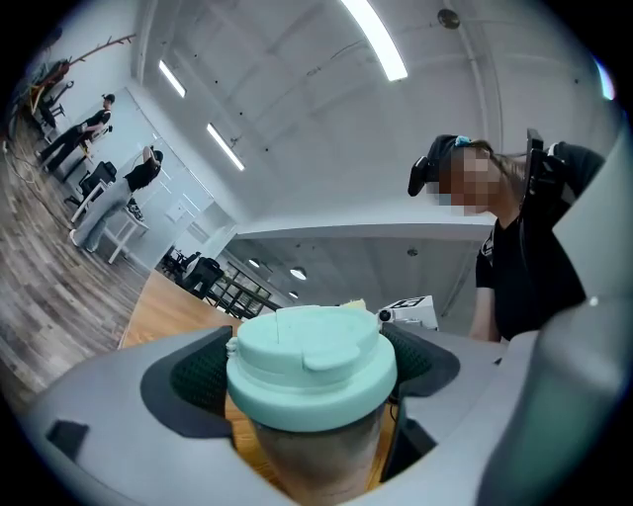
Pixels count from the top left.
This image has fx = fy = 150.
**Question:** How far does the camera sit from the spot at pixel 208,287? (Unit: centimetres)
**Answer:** 223.0 cm

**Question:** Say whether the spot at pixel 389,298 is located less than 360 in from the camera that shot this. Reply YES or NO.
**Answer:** YES

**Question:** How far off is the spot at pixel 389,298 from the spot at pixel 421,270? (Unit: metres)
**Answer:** 2.564 m

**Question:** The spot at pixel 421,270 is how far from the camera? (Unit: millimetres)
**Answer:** 3767 mm

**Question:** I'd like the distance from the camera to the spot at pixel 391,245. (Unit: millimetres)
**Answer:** 3674 mm

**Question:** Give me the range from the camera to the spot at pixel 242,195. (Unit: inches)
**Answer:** 155.9 in

